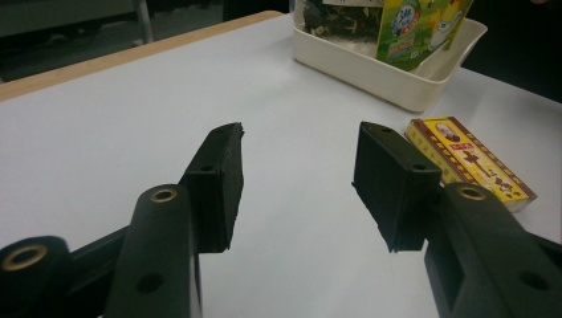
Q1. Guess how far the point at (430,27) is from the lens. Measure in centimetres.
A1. 36.3 cm

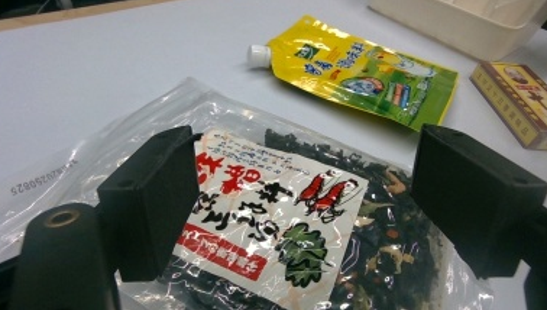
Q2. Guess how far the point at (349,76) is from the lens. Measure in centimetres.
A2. 31.8 cm

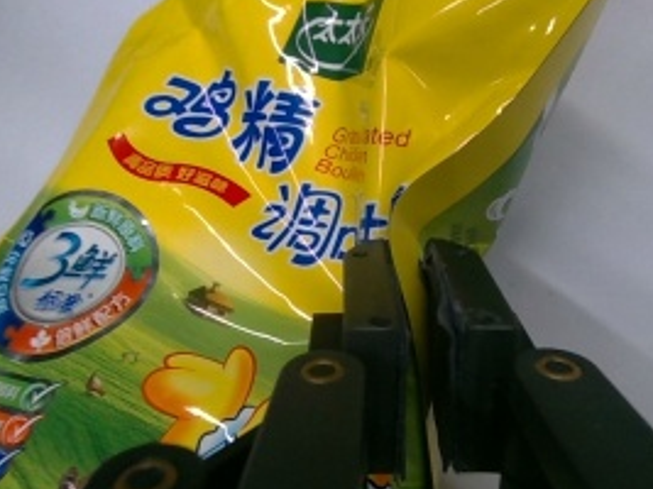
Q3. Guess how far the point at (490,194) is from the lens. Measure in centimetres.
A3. 9.7 cm

